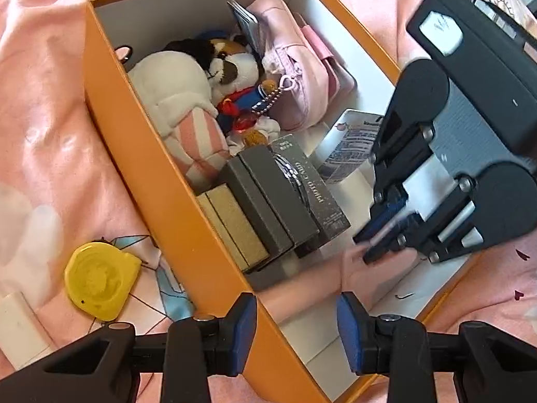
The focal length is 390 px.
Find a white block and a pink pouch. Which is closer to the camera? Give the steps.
White block: at (12, 323), depth ≈ 18.6 cm
Pink pouch: at (291, 61), depth ≈ 29.0 cm
Compare the depths: 18.6 < 29.0
Answer: white block
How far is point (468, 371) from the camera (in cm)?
8.0
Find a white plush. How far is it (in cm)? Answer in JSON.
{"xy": [170, 84], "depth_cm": 23.8}
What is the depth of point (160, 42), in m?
0.273
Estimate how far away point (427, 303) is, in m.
0.256
